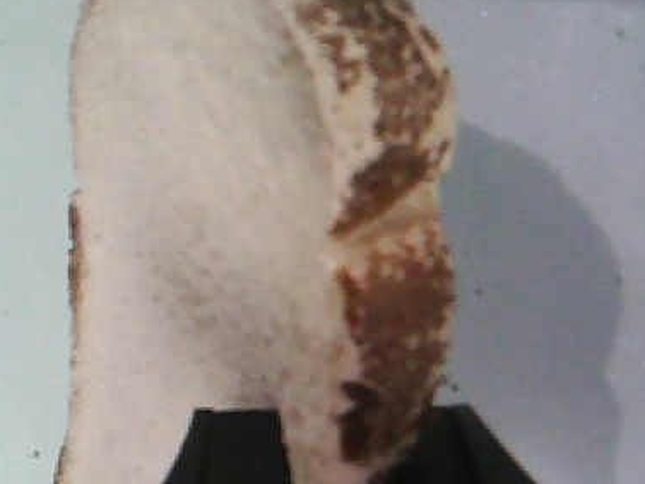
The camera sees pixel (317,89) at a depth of 9.9 centimetres.
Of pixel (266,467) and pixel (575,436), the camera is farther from pixel (575,436).
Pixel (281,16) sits 10.3 centimetres from the camera.
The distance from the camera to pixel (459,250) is 14.7 centimetres.
